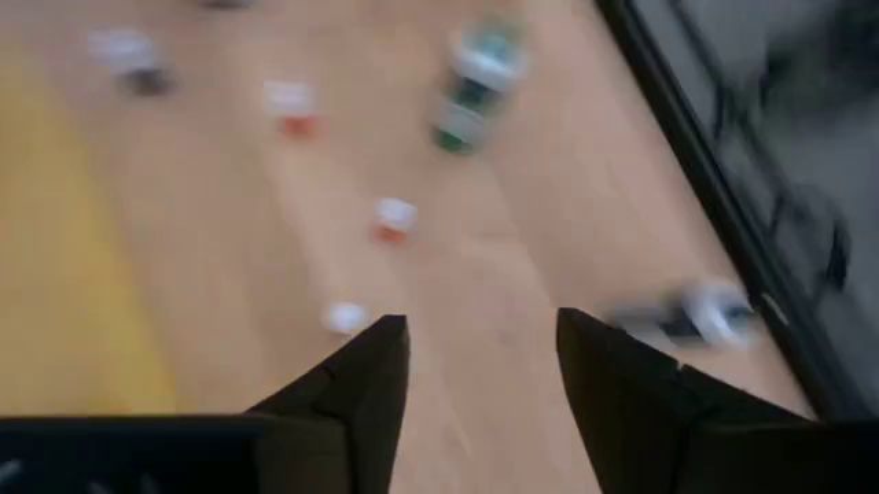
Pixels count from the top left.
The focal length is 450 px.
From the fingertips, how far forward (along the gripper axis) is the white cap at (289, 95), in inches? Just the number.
7.8
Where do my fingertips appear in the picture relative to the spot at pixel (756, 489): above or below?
above
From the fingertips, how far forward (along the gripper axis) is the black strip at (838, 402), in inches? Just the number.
6.5
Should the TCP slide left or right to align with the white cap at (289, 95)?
left
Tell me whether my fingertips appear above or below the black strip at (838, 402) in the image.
above
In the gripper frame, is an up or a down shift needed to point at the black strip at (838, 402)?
down
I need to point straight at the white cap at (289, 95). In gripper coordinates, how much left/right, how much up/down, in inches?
left by 4.2, then up by 1.9
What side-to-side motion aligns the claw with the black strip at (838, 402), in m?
right by 0.279
